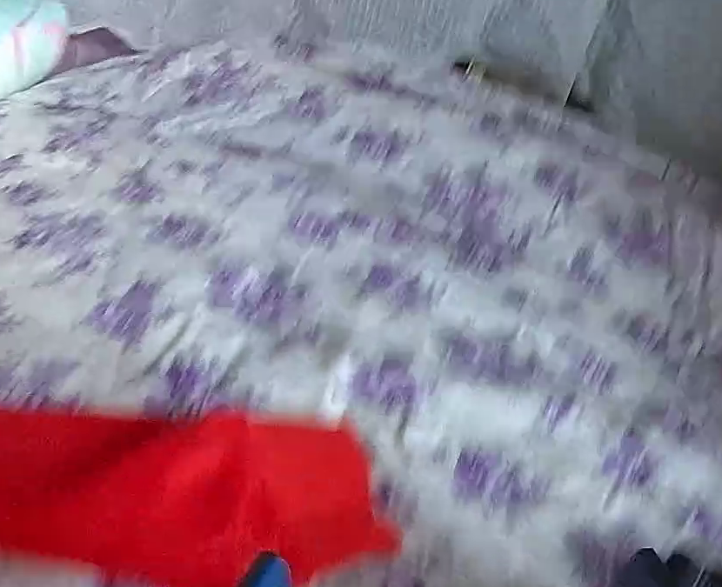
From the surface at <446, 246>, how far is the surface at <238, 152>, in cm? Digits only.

17.6

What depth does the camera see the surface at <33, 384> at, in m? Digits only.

0.213

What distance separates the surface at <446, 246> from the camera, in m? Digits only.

0.374

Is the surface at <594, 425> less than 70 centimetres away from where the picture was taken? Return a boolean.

True

